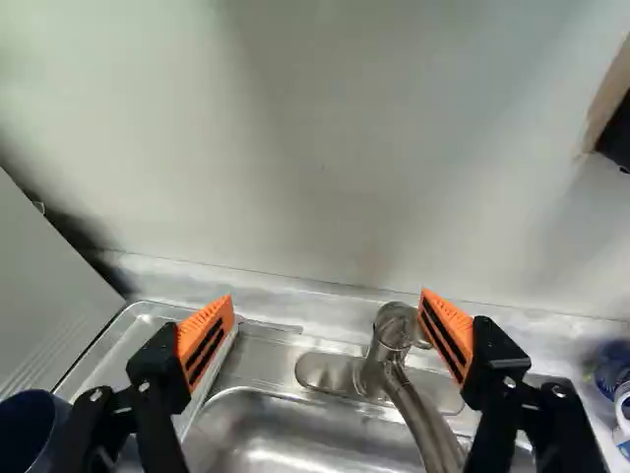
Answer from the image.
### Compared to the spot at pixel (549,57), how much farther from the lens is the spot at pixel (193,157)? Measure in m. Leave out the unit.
0.115

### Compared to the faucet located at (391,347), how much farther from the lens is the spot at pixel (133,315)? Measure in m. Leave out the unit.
0.195

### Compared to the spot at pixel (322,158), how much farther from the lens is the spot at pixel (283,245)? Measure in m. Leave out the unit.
0.104

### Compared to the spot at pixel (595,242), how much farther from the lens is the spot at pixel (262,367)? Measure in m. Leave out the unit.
0.126

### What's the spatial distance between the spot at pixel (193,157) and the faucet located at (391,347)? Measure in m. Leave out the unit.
0.323

